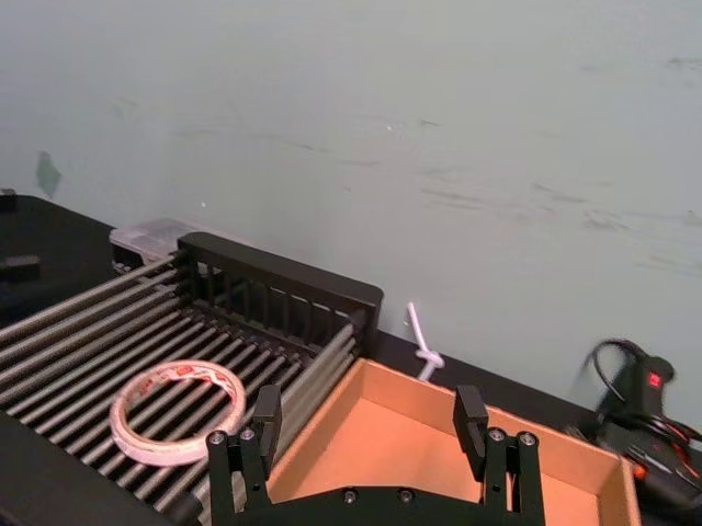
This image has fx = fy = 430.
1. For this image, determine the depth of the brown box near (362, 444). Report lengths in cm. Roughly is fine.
33 cm.
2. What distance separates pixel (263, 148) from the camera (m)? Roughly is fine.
0.47 m.
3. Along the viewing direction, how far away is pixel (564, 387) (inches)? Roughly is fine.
16 in.
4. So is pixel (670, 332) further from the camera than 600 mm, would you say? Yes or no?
No.
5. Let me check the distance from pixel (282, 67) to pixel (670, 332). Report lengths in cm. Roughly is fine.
42 cm.
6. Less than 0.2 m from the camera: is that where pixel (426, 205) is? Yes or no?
No.
